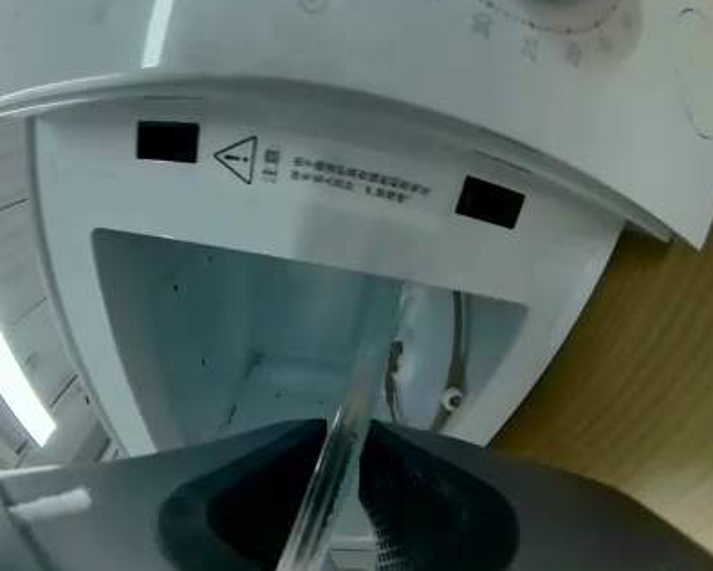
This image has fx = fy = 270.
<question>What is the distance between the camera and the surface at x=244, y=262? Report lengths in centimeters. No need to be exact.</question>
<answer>33</answer>
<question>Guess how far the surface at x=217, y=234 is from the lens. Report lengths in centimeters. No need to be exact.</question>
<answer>8</answer>
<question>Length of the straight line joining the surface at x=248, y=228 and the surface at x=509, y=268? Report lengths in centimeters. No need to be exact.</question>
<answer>9</answer>
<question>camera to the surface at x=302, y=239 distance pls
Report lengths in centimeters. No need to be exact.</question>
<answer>8</answer>
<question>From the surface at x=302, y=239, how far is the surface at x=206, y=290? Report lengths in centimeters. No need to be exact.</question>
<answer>22</answer>
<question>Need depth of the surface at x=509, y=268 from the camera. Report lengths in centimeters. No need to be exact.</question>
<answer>9</answer>
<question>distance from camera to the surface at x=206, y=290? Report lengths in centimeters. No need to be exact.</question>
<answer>25</answer>
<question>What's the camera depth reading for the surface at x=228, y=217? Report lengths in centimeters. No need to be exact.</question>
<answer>8</answer>
